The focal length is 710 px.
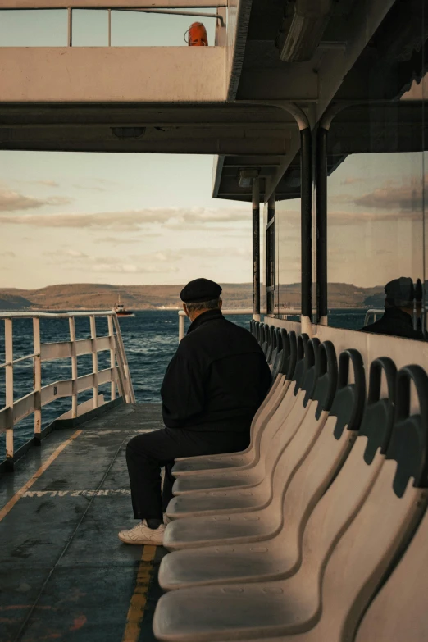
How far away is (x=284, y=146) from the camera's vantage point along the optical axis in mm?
7191

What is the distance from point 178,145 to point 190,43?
6.38 ft

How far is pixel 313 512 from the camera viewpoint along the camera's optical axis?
97.9 inches

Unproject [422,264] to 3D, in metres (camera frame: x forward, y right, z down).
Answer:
(2.37, 0.70, -0.19)

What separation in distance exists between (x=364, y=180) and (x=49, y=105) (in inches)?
101

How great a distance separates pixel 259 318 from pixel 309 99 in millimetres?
4968

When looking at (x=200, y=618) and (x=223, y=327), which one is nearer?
(x=200, y=618)

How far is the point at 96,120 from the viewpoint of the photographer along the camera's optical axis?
5.75 m

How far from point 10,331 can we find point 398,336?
4.76 m

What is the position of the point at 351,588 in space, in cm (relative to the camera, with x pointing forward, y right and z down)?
(193, 38, 73)

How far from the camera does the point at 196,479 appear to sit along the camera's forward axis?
3.81 m

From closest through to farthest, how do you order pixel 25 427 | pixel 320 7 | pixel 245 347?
pixel 320 7
pixel 245 347
pixel 25 427

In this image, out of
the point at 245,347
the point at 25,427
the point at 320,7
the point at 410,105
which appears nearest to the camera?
the point at 410,105

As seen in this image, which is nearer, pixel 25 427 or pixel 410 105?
pixel 410 105

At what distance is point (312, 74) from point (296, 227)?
1377mm

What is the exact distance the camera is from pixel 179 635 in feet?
7.12

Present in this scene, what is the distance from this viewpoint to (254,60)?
4547 mm

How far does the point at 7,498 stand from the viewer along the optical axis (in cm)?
555

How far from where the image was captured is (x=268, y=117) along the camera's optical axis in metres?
5.88

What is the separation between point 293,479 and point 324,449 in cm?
27

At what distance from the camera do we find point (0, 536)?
4.61m

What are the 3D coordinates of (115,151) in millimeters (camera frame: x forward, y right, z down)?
(6887, -964, -1657)
